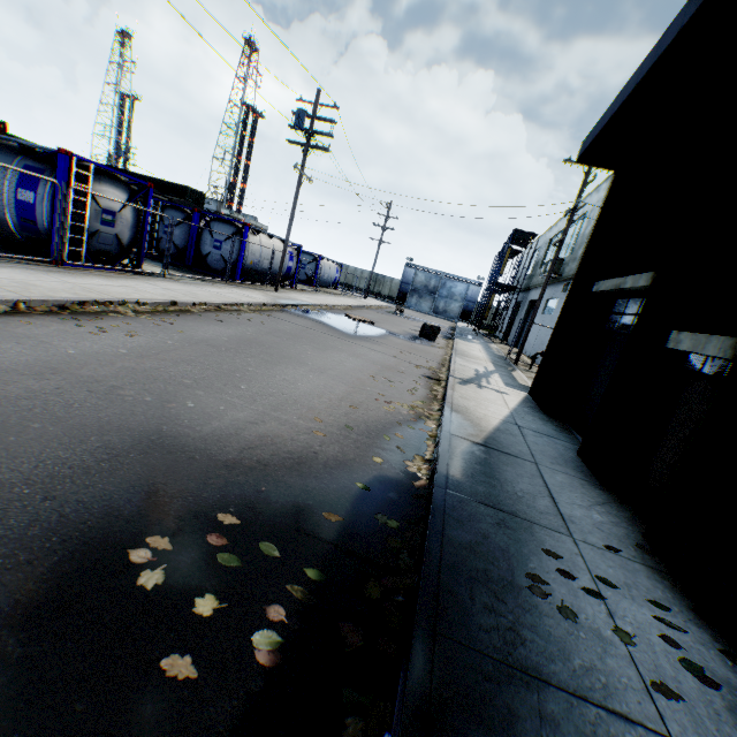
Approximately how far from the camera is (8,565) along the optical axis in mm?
2137

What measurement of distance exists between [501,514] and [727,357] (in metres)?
2.82

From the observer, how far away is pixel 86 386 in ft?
14.6

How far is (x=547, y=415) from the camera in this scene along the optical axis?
9.06 meters

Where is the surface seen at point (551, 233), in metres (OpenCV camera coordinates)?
(14.29, -10.60, 28.86)

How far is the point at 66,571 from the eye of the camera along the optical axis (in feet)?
7.21

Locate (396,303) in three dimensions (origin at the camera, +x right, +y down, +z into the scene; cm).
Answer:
(418, -963, 5453)

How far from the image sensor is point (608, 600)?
2990mm

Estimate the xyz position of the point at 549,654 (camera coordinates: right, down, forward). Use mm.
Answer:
(1147, 1809, 2330)

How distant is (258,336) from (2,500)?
23.5ft

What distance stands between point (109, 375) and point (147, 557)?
11.1ft

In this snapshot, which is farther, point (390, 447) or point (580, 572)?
point (390, 447)

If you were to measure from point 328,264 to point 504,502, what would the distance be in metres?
35.3

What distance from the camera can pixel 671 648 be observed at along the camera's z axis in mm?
2668

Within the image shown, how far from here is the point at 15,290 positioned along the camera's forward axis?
22.3 ft

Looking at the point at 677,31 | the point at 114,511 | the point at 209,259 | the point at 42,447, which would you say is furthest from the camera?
the point at 209,259

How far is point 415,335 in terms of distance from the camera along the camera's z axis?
2014 centimetres

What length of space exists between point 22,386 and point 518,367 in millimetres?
16966

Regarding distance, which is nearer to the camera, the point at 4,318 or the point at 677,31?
the point at 677,31

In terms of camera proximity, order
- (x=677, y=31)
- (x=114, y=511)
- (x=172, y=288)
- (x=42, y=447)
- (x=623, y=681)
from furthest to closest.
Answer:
(x=172, y=288) > (x=677, y=31) > (x=42, y=447) > (x=114, y=511) > (x=623, y=681)

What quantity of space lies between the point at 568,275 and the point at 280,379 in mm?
18608

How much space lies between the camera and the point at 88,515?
8.64ft

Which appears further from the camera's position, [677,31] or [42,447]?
[677,31]
